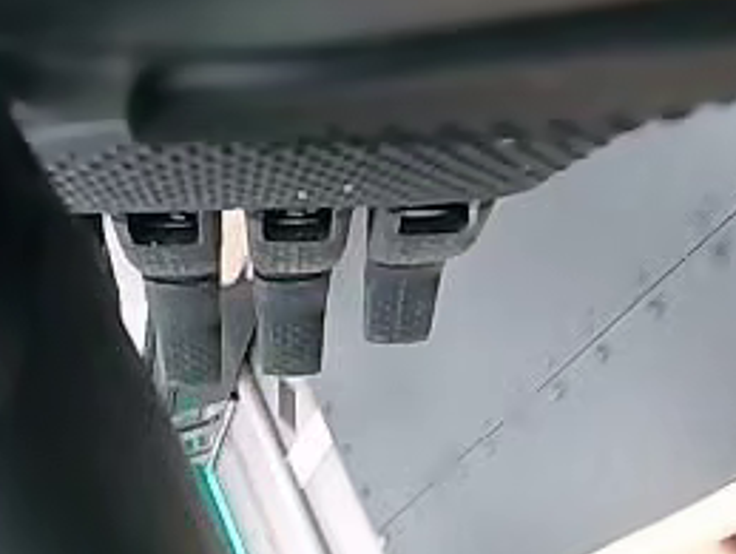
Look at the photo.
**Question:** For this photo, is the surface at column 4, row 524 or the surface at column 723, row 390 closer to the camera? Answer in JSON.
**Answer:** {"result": "surface at column 4, row 524"}

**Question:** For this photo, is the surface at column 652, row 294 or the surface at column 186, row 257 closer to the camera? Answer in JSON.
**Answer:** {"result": "surface at column 186, row 257"}

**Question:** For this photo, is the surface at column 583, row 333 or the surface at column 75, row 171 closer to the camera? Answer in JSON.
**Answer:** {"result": "surface at column 75, row 171"}

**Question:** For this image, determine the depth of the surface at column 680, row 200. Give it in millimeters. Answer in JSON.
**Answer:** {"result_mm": 435}

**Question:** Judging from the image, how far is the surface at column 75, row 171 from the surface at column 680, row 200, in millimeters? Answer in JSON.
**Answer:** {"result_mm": 392}

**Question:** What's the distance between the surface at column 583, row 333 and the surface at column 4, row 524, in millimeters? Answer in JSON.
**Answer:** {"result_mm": 471}

